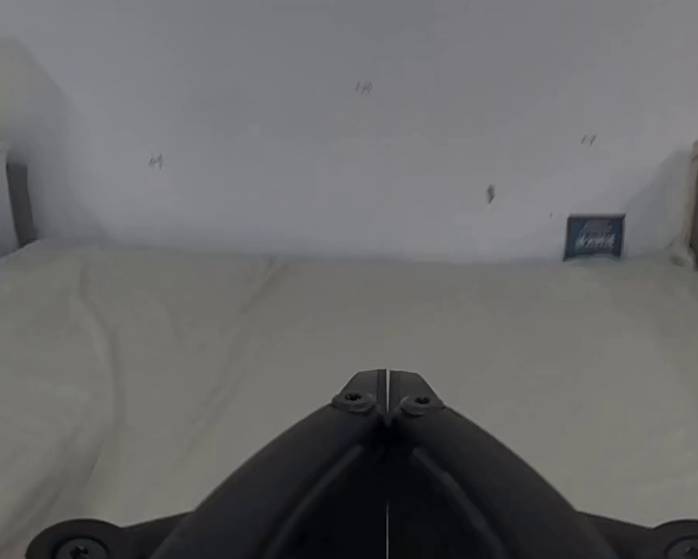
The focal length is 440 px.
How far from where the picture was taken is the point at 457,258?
120.8cm

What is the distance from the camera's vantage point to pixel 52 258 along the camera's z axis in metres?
1.104

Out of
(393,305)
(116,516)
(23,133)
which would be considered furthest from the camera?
(23,133)

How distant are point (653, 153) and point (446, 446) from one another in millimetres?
1297

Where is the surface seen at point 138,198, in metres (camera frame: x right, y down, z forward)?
(-0.675, -0.232, 1.305)

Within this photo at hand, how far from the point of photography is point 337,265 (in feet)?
3.683

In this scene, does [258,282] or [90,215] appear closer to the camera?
[258,282]

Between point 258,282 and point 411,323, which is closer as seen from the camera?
point 411,323

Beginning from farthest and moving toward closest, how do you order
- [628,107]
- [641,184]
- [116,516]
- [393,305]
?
[641,184]
[628,107]
[393,305]
[116,516]

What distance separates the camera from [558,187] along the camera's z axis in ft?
3.588

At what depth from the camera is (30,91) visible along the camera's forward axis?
4.085ft

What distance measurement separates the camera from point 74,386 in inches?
23.79

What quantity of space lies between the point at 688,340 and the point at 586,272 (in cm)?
38.7

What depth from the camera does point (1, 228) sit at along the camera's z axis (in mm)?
1240

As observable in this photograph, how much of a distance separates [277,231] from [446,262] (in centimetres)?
48.5

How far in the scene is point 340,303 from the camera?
36.04 inches

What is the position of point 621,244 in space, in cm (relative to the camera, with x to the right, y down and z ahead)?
(78.0, -7.1, 111.9)

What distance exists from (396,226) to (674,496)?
0.948 metres

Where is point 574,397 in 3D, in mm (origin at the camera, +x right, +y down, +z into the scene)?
(312, 181, 571)

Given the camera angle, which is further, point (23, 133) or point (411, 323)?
point (23, 133)

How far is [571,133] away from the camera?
40.72 inches

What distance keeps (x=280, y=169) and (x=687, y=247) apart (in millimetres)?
1162

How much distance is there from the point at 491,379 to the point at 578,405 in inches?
5.39
